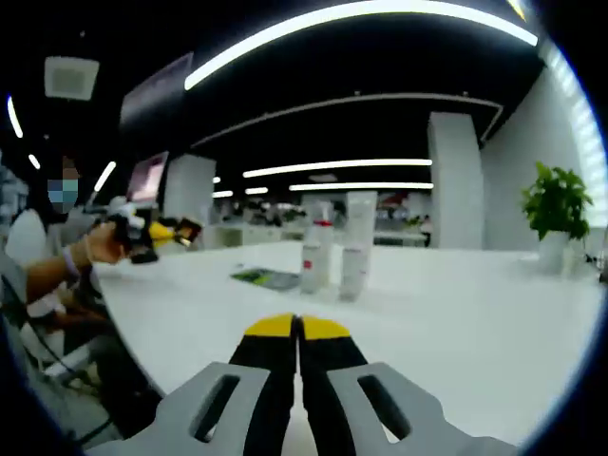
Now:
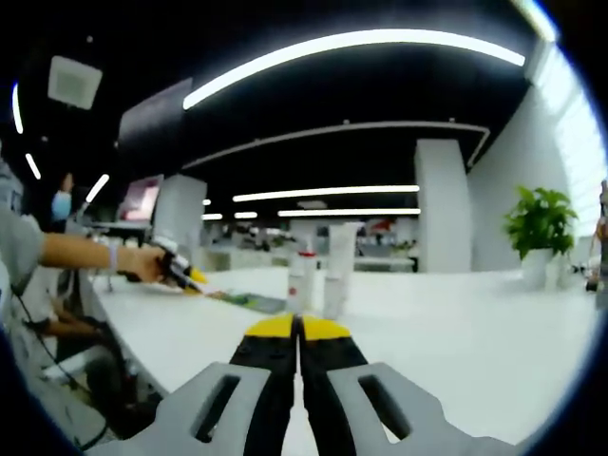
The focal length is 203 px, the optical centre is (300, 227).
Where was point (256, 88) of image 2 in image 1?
[262, 63]
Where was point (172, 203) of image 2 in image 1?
[181, 183]
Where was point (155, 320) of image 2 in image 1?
[157, 303]
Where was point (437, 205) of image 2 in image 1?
[450, 181]
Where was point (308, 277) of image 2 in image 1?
[324, 250]
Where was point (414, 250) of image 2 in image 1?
[427, 225]
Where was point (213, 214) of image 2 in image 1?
[223, 191]
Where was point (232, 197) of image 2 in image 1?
[242, 173]
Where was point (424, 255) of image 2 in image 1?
[436, 230]
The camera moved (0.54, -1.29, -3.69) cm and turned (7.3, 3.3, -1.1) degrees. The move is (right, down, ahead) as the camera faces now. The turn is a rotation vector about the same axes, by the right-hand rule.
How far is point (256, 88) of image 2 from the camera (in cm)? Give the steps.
In image 1: (262, 63)
Lens distortion: too large to triangulate
Depth by eye ≈ 218.7 cm
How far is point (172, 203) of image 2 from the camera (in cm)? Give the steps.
In image 1: (181, 183)
Lens distortion: too large to triangulate
Depth by eye ≈ 402.1 cm
